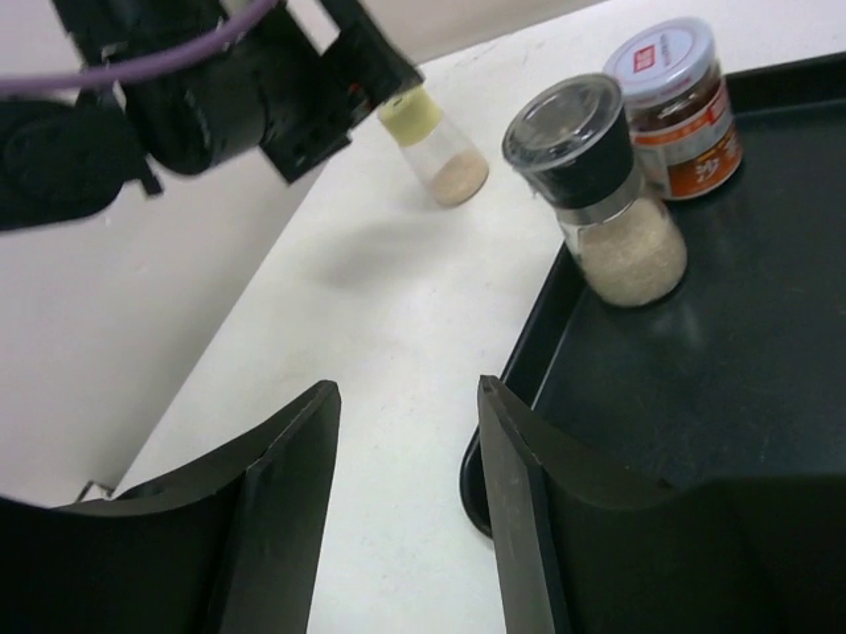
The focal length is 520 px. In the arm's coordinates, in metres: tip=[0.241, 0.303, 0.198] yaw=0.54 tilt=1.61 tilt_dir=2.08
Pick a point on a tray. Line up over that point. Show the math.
Tray: at (706, 383)
Spot straight below the gripper: (622, 556)
Offset right in the picture ≈ 0.067 m
Offset up in the picture ≈ 0.075 m
Picture right, in the arm's axes = (cos(yaw), sin(yaw)) = (cos(0.54), sin(0.54)) = (0.858, 0.514)
Picture up, in the arm's axes = (-sin(yaw), cos(yaw)) = (-0.514, 0.858)
Move = offset right * picture right + offset up * picture up = 0.067 * (0.858, 0.514) + 0.075 * (-0.514, 0.858) = (0.019, 0.099) m
Goal = tip + move = (0.241, 0.303) + (0.019, 0.099) = (0.260, 0.402) m
Distance to move = sqrt(0.019^2 + 0.099^2) = 0.101 m
Lined up already (within 0.02 m)? 0.101 >= 0.02, so no
